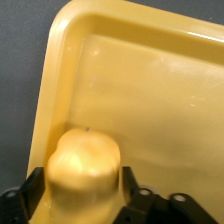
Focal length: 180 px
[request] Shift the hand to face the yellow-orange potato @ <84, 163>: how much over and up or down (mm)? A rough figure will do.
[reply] Right: 3 mm / up: 26 mm
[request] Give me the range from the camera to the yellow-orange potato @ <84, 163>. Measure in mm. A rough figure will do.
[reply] Approximately 141 mm
